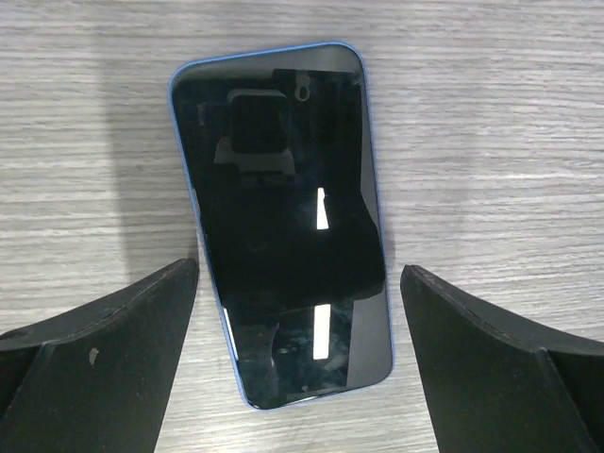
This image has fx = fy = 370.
estimated depth of the phone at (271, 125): 137 millimeters
lateral move to align with the phone: 9 millimeters left
